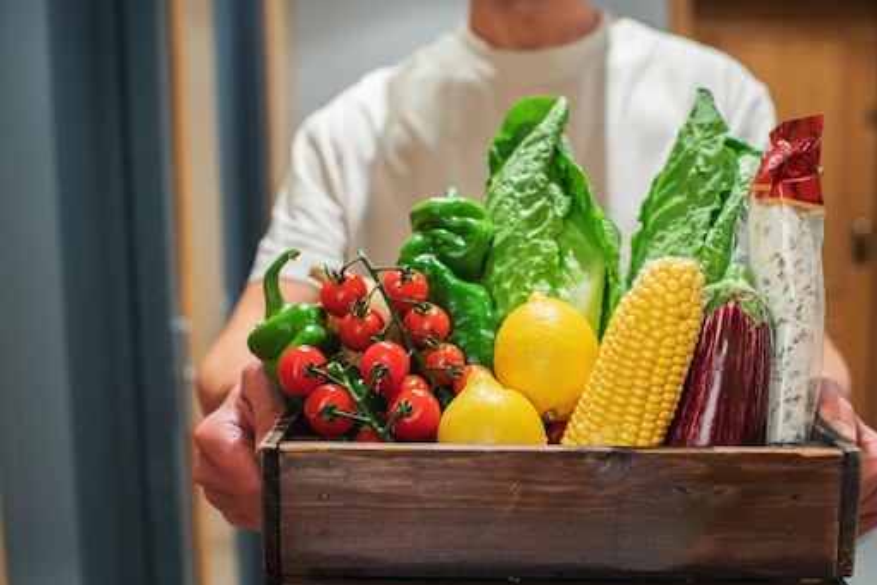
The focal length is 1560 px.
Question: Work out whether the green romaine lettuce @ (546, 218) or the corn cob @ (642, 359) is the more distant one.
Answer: The green romaine lettuce.

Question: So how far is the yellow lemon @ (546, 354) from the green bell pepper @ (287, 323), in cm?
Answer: Roughly 16.3 cm.

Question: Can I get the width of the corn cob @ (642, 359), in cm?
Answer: Roughly 5.4 cm.

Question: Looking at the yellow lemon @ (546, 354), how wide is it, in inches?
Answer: Roughly 2.5 in.

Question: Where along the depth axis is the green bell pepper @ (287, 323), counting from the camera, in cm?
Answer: Roughly 96.8 cm.

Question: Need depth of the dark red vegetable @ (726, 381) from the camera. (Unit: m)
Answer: Roughly 0.908 m.

